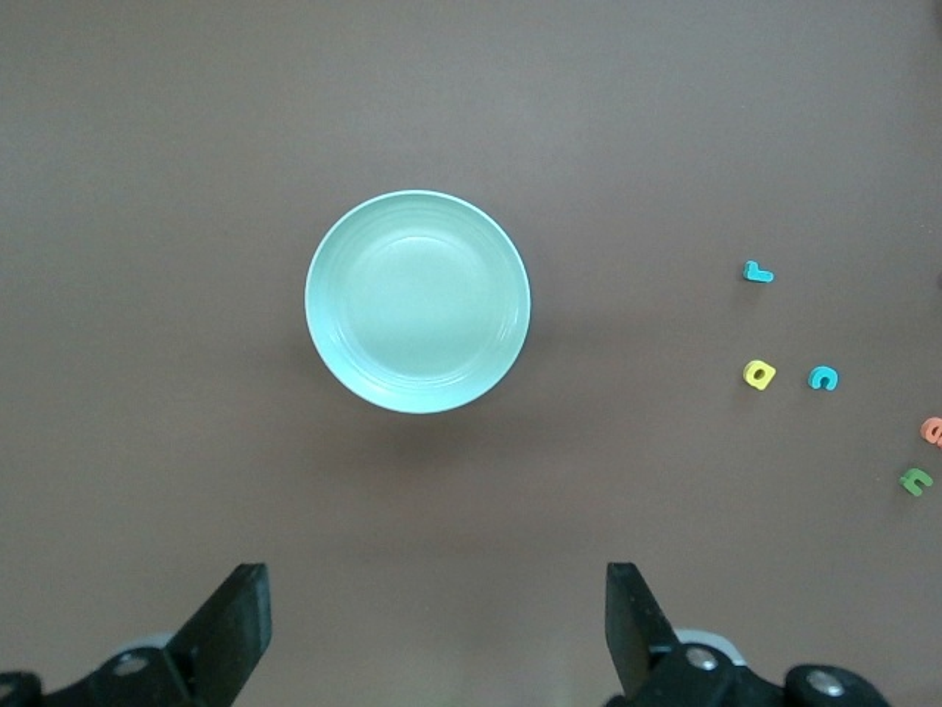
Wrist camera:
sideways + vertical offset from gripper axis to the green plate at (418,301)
1.7in to the left; 3.3in up

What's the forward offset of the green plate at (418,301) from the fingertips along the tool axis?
14.5in

